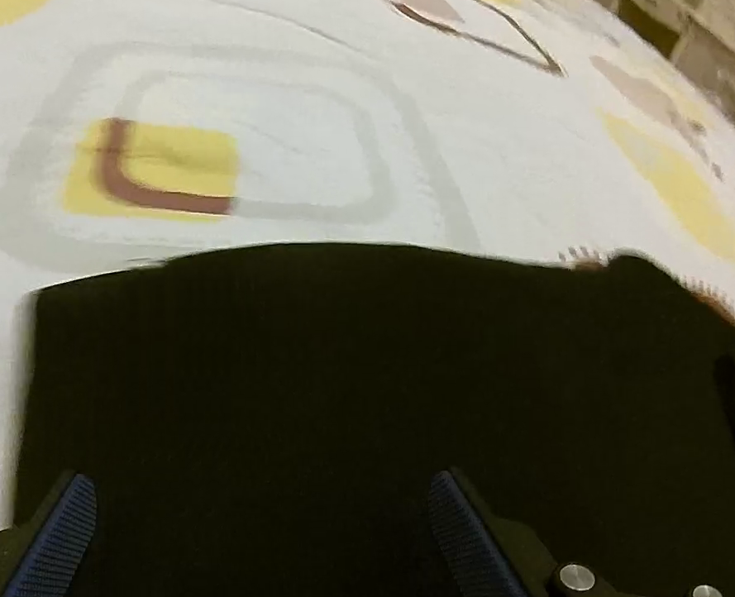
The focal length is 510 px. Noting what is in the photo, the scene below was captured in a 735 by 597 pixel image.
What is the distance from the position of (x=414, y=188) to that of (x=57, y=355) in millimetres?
205

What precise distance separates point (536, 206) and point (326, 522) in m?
0.254

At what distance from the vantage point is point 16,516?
0.107m

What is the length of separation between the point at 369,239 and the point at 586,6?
1.520 m

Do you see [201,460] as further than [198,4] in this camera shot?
No

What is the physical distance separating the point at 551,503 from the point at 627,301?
0.130m

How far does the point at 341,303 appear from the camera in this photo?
166mm

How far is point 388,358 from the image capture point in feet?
0.533

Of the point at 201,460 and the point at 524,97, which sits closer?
the point at 201,460

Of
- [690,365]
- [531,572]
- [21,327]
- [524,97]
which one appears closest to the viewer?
[531,572]

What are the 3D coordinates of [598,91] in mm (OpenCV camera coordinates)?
(313, -270, 577)

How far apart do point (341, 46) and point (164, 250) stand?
0.276 metres

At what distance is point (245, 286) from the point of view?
15.6 cm

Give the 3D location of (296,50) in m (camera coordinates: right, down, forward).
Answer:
(-0.047, -0.193, 0.357)

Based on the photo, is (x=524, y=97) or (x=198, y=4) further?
(x=524, y=97)

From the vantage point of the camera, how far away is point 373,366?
159 mm

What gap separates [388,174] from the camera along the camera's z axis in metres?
0.278

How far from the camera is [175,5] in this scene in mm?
370

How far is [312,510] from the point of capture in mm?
126

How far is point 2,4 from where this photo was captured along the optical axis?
12.59 inches

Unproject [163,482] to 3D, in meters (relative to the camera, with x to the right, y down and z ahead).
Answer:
(-0.052, 0.048, 0.118)

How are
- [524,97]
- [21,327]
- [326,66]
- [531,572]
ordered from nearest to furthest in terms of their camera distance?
[531,572], [21,327], [326,66], [524,97]

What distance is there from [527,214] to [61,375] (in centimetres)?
26.8
